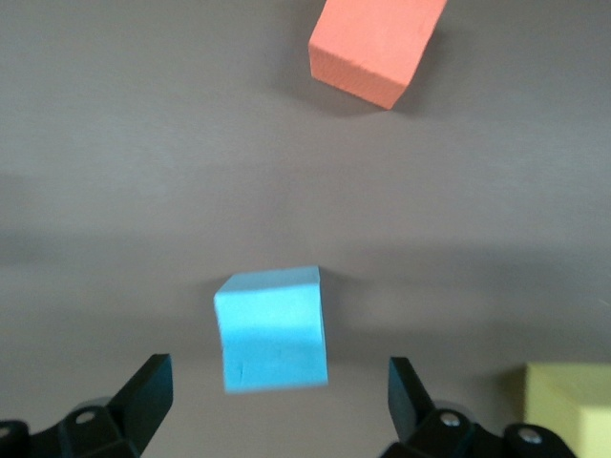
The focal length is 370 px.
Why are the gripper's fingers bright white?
They aren't white; they're black.
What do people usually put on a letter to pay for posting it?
A postage stamp
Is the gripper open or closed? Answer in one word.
Open
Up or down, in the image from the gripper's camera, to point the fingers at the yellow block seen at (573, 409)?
down
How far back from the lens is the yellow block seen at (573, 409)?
~22.6 cm
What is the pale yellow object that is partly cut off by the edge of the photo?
It is a plain yellow block.
